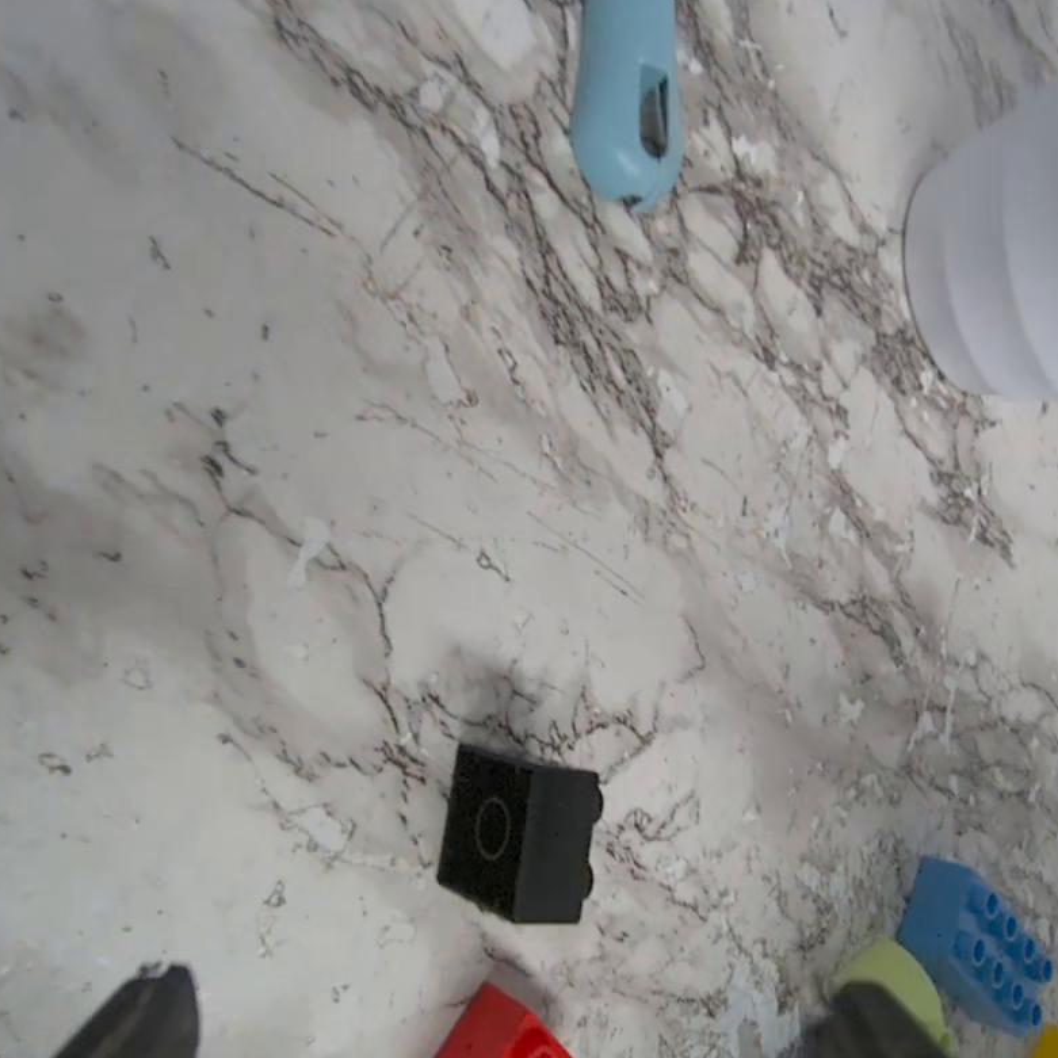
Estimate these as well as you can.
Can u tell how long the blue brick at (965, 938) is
6.7 centimeters

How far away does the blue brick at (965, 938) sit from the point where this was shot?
31.5 centimeters

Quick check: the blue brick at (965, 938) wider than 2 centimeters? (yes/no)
Yes

